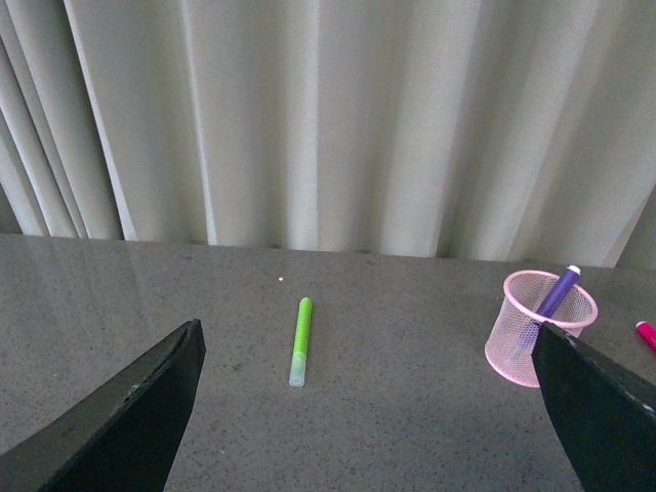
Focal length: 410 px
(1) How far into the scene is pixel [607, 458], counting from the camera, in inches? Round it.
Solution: Looks like 3in.
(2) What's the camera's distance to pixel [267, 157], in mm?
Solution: Its depth is about 602mm.
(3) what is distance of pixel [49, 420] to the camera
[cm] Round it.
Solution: Its depth is about 38cm.
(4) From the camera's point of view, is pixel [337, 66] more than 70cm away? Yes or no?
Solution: No.
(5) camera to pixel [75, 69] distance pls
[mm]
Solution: Approximately 522mm.
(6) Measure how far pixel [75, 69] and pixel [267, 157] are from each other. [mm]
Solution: Around 267mm.
